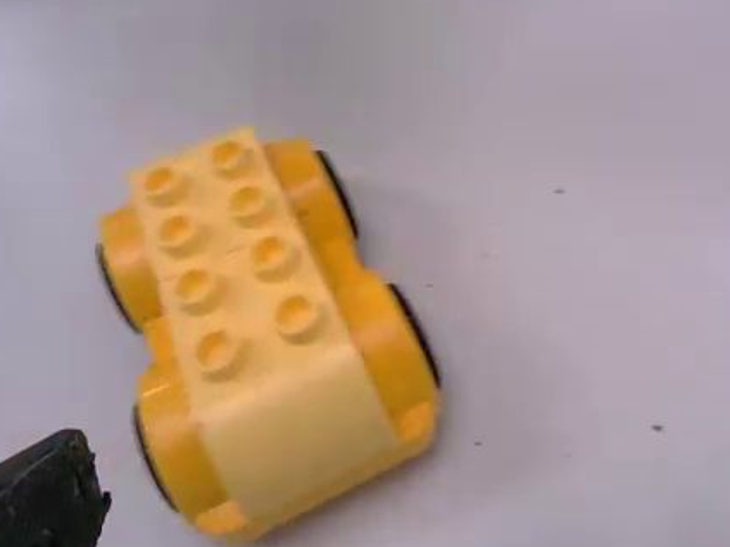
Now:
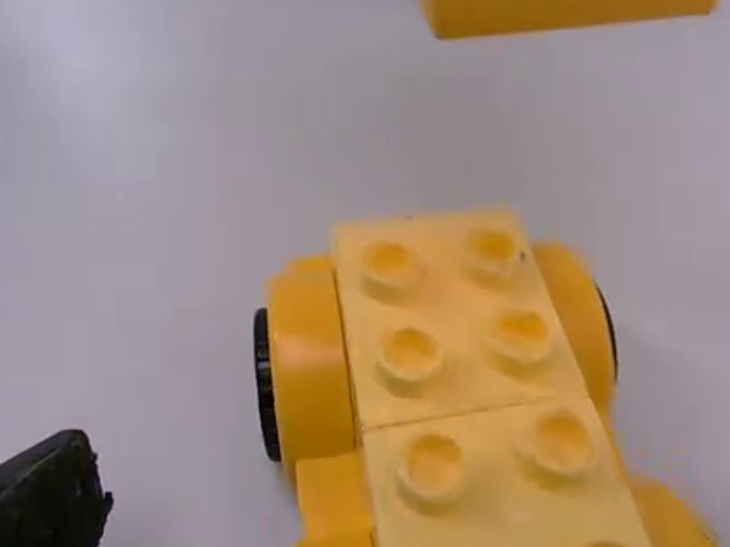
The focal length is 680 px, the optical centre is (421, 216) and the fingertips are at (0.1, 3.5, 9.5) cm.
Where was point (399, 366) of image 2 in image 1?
[169, 239]
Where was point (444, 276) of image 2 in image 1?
[198, 180]
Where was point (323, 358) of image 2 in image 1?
[137, 255]
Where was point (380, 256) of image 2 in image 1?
[155, 179]
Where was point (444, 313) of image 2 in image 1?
[199, 201]
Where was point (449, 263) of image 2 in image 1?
[202, 170]
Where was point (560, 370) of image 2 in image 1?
[276, 215]
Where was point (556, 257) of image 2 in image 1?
[283, 148]
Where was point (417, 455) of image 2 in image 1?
[184, 284]
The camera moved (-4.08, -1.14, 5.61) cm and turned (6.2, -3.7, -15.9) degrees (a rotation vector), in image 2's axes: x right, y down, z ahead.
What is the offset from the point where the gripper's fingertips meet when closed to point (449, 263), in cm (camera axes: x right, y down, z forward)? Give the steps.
In image 1: (202, 170)
Lens distortion: small
Corrected for the turn = (202, 170) rotated by (-6.2, 3.7, 15.9) degrees = (261, 192)
Disparity in x = 261 - 449 = -188 px
Pixels from centre = 261 - 421 = -160 px
Depth = (focal length × move right - pixels from centre × move ahead) / disparity = (680 × (-4.08) - (-160) × 5.61) / (-188) = (-2774.4 - (-897.6)) / (-188) = -1876.8 / (-188) = 10.0 cm
Right of the camera = (x - centre x) × depth / focal length = (449 - 421) × 10.0 / 680 = 0.4 cm
Down from the camera = (y - centre y) × depth / focal length = (263 - 216) × 10.0 / 680 = 0.7 cm
From the fingertips = (right, down, depth) - fingertips = (0.4, 0.7, 10.0) - (0.1, 3.5, 9.5) = (0.3, -2.8, 0.5) cm
Between the fingers? no
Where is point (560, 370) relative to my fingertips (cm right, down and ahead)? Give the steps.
In image 1: (276, 215)
Lens distortion: small
Corrected for the turn = (276, 215) rotated by (-6.2, 3.7, 15.9) degrees = (316, 254)
Disparity in x = 316 - 560 = -244 px
Pixels from centre = 316 - 421 = -105 px
Depth = (focal length × move right - pixels from centre × move ahead) / disparity = (680 × (-4.08) - (-105) × 5.61) / (-244) = (-2774.4 - (-589.05)) / (-244) = -2185.35 / (-244) = 9.0 cm
Right of the camera = (x - centre x) × depth / focal length = (560 - 421) × 9.0 / 680 = 1.8 cm
Down from the camera = (y - centre y) × depth / focal length = (370 - 216) × 9.0 / 680 = 2.0 cm
From the fingertips = (right, down, depth) - fingertips = (1.8, 2.0, 9.0) - (0.1, 3.5, 9.5) = (1.7, -1.5, -0.5) cm
Between the fingers? maybe
